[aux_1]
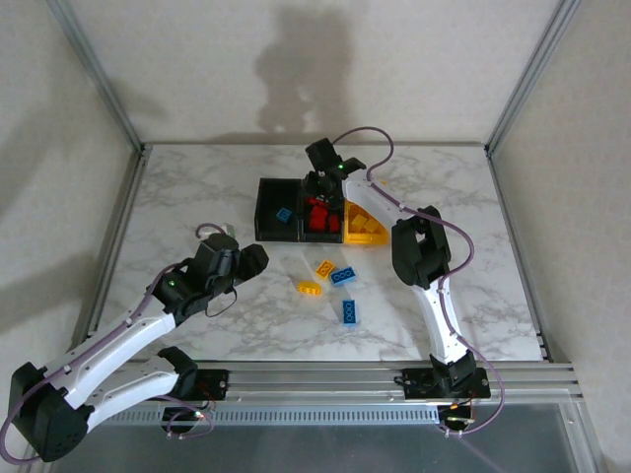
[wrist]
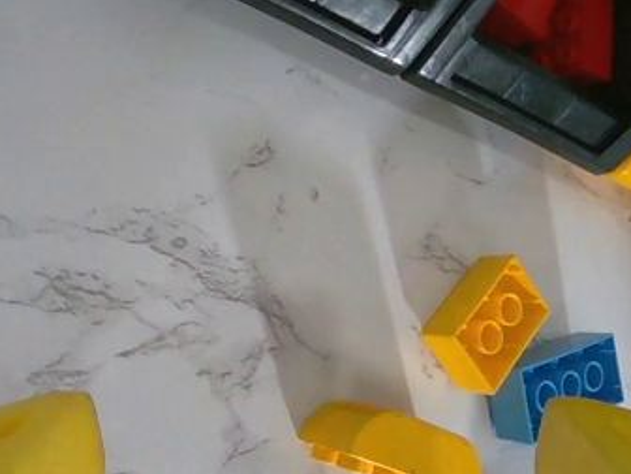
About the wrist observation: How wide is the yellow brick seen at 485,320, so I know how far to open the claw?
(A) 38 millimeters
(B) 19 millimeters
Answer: A
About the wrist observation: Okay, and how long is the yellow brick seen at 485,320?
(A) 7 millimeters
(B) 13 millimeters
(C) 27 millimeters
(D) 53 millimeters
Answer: D
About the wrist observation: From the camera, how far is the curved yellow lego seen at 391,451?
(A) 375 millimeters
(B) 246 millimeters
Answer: B
